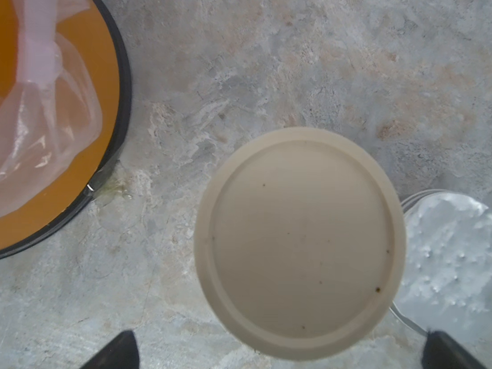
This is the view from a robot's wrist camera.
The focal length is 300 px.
<question>wrist view, how much up or down to line the jaws with the beige lid at (300, 244)? (Unit: centimeters) Digits only. Positive means up.</question>
<answer>1.7</answer>
<question>Say the depth of the silver lid at (458, 261). (Unit: centimeters) Digits only.</question>
<answer>17.9</answer>
<question>How far apart sideways are the gripper tips and the silver lid at (458, 261), and in what direction? (Unit: centimeters) Digits only. Positive means right.</question>
<answer>10.1</answer>
<question>What's the forward offset of the beige lid at (300, 244) from the fingertips along the tool axis? (Unit: centimeters) Digits only.</question>
<answer>2.7</answer>
<question>how much left or right till im lined up with the beige lid at (300, 244)
(Unit: centimeters) Digits only. Positive means right.</question>
<answer>0.4</answer>
